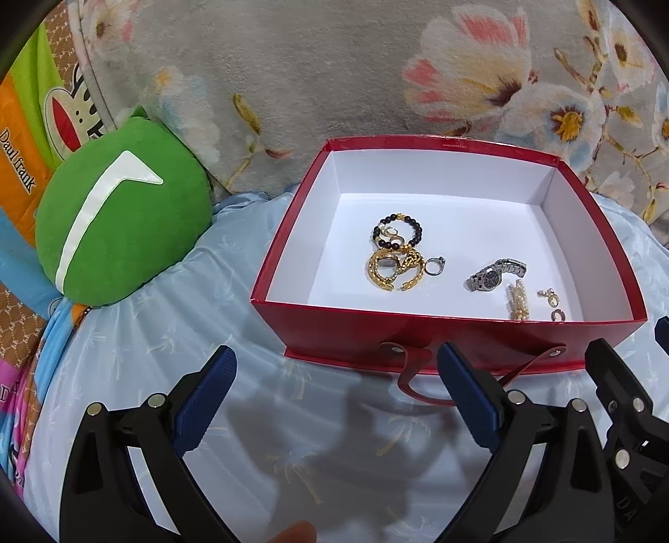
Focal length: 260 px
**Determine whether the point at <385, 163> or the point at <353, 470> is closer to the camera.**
the point at <353, 470>

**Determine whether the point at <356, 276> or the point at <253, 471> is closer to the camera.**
the point at <253, 471>

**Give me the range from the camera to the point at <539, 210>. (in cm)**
28.3 cm

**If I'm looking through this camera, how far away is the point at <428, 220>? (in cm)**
30.2 cm

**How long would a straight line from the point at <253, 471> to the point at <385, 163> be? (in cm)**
36.4 cm

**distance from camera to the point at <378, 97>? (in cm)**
27.5 cm

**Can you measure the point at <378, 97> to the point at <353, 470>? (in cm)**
39.2 cm

